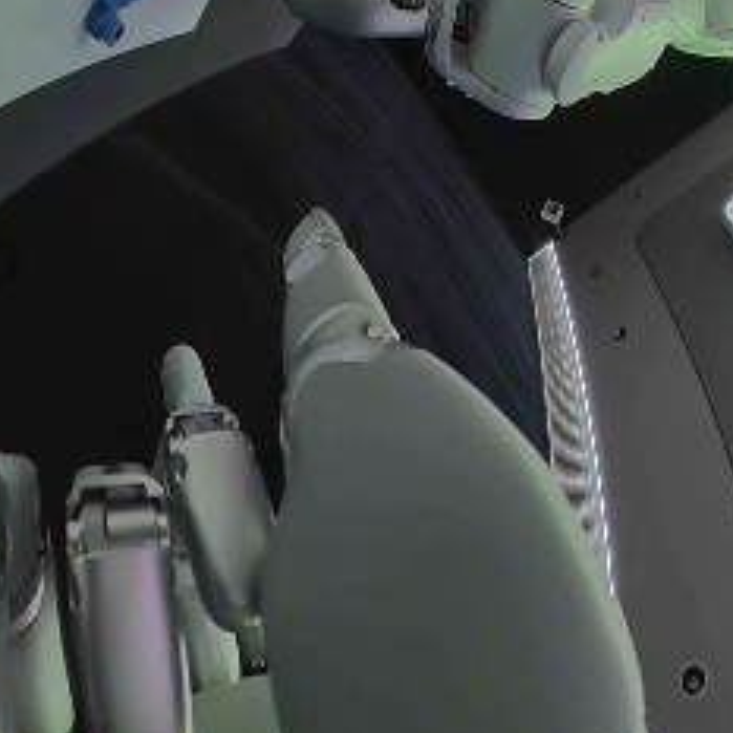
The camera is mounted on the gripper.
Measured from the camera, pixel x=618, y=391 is 1849 mm away.
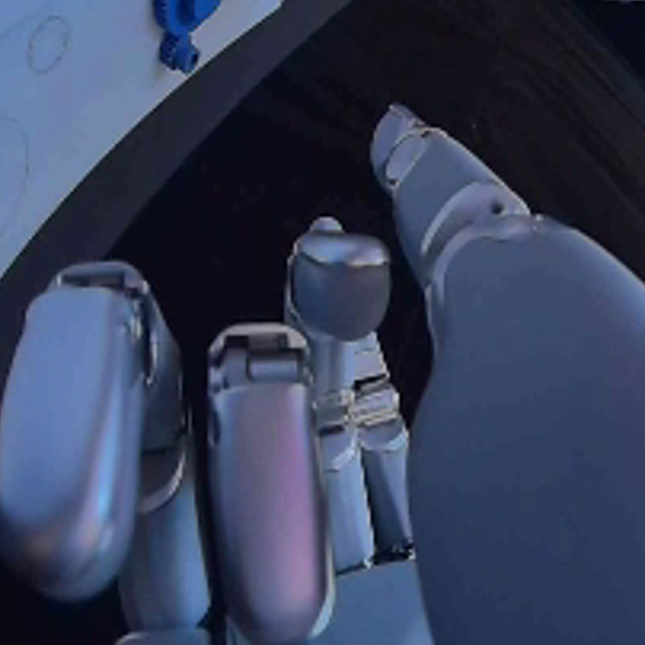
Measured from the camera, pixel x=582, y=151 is 1176 mm away.
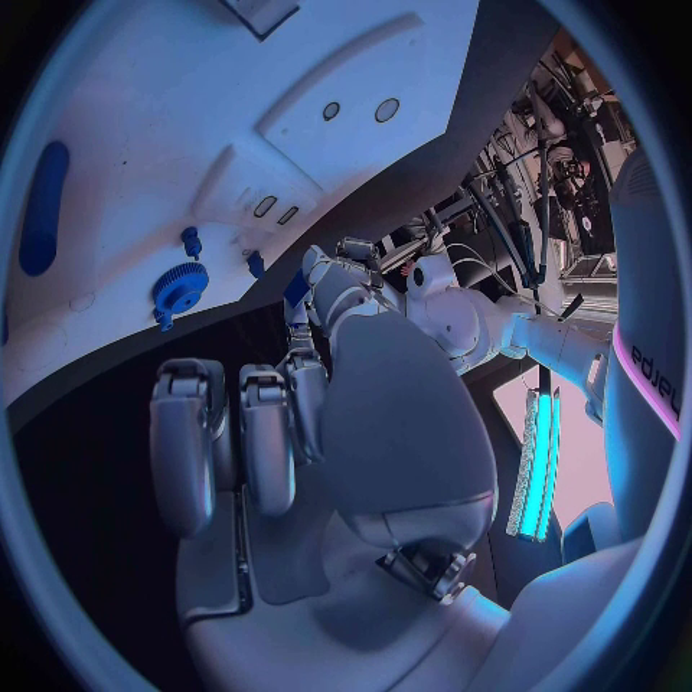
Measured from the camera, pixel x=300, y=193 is 158 mm away.
